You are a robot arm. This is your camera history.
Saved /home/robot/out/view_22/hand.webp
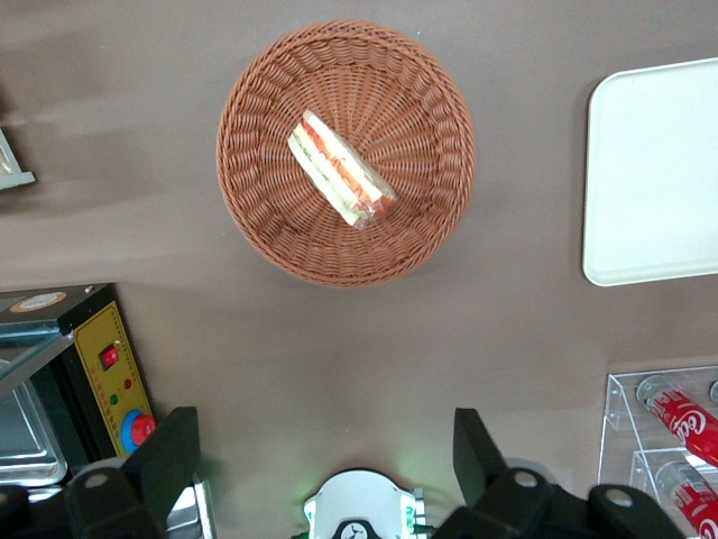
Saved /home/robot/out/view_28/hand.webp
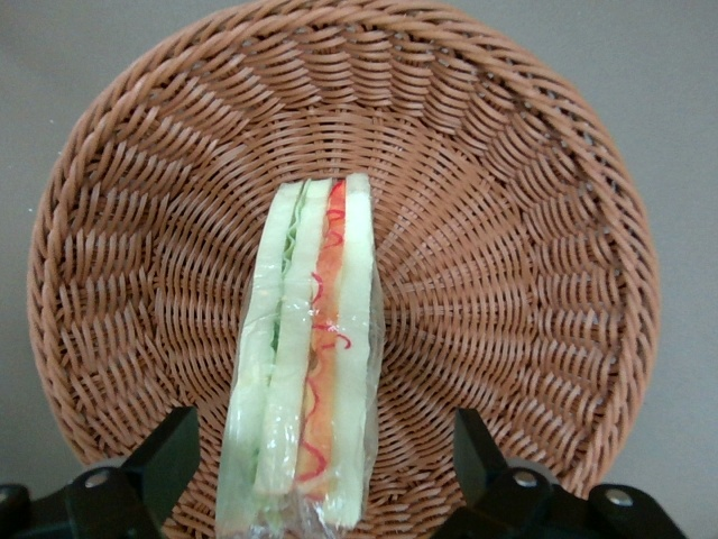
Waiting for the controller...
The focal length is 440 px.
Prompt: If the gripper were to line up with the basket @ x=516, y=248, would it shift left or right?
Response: Right.

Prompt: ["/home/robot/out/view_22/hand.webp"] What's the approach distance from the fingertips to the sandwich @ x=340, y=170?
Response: 31 cm.

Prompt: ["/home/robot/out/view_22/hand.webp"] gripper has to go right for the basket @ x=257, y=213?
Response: No.

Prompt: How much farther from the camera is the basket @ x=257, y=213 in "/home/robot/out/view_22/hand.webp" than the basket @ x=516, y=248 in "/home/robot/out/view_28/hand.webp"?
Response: 30 cm.

